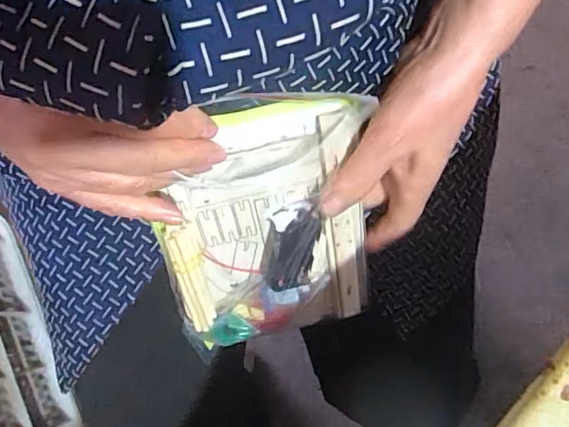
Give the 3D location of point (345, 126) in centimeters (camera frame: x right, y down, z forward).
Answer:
(3.6, -5.2, 32.0)

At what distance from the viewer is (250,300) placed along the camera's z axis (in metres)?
0.39

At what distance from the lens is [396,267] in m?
0.42

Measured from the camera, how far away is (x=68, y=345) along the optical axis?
39.2 centimetres

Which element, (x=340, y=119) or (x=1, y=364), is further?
(x=1, y=364)

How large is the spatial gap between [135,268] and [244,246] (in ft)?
0.26

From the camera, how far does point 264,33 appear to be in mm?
155

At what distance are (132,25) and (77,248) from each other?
268 millimetres

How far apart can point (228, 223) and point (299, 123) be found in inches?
3.39

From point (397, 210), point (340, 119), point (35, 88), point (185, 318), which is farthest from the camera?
point (185, 318)

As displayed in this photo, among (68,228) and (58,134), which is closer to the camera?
(58,134)

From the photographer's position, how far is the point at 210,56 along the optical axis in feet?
0.51

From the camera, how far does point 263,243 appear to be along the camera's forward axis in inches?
14.88

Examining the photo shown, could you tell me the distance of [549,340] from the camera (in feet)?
2.91

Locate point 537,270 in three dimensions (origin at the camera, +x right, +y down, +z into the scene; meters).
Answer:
(0.434, 0.097, 0.933)

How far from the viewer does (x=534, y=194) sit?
97.7 centimetres

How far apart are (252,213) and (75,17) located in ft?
0.71

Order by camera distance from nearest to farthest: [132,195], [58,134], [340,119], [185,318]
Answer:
[58,134]
[132,195]
[340,119]
[185,318]

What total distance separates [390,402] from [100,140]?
0.40 meters

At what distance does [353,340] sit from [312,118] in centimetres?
31.3

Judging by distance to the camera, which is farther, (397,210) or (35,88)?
(397,210)

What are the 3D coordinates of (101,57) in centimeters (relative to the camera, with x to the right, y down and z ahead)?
(-5.1, -4.4, 14.8)

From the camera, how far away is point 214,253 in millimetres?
374
